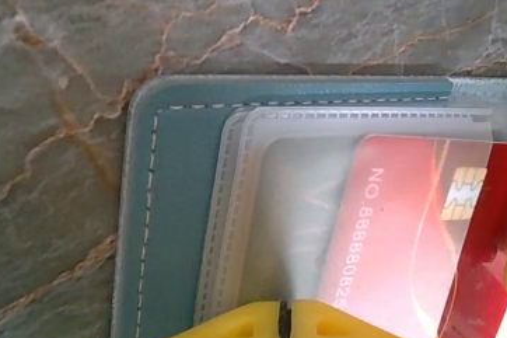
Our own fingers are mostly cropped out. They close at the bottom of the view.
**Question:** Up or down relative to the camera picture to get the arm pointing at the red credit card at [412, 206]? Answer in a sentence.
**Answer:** In the camera picture, the vertical way to aim at the red credit card at [412, 206] is up.

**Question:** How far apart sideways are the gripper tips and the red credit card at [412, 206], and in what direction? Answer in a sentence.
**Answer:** The side-to-side move that centers the gripper on the red credit card at [412, 206] is 23 mm to the right.

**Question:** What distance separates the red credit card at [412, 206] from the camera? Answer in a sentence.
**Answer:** The distance between the lens and the red credit card at [412, 206] is 100 mm.

